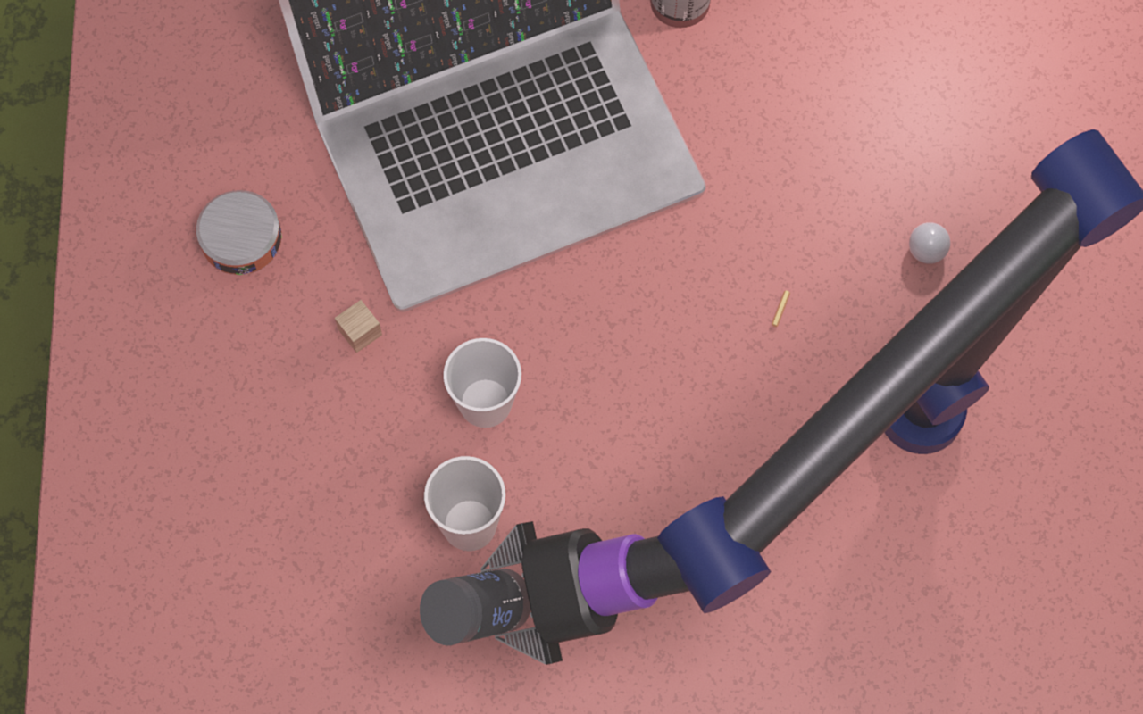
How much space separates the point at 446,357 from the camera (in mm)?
2079

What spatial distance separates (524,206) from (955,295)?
631 mm

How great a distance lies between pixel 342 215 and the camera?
2134mm

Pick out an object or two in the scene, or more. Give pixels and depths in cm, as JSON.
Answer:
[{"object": "cup", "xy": [465, 502], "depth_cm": 202.1}, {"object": "bottle", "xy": [474, 606], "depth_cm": 170.2}]

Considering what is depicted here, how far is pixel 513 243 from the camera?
6.925 ft

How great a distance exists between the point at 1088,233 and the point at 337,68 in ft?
2.776

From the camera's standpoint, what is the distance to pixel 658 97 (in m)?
2.171

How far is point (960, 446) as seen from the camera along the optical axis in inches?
80.64

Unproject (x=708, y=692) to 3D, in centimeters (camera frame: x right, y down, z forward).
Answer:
(13.3, 32.5, 196.0)

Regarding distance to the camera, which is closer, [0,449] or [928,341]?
[928,341]

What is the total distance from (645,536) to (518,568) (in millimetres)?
130

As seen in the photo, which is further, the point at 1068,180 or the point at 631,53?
the point at 631,53

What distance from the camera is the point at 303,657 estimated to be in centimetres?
197.0

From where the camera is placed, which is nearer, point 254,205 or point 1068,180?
point 1068,180

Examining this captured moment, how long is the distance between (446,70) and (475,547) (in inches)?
20.84

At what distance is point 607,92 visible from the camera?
217.2 centimetres

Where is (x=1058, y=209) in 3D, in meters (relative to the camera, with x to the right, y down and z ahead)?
(0.388, -0.118, 1.611)

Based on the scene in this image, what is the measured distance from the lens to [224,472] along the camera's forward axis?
2.035m
